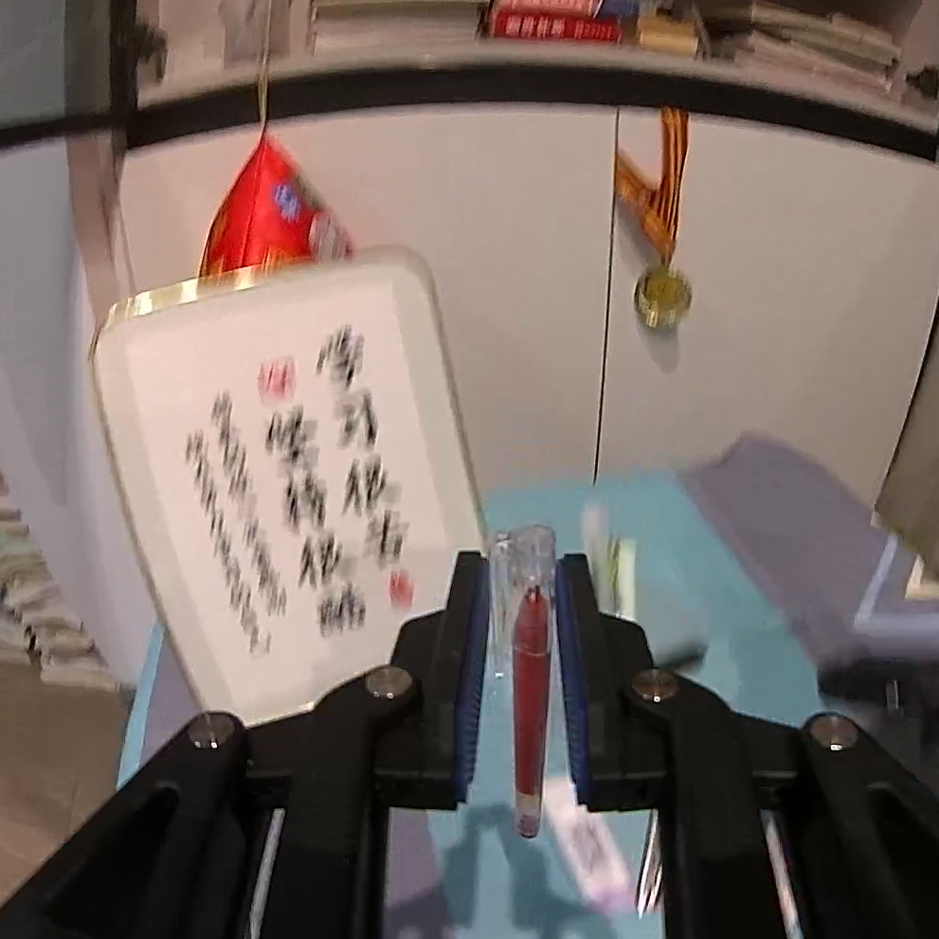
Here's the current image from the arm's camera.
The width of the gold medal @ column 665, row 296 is 64 mm.
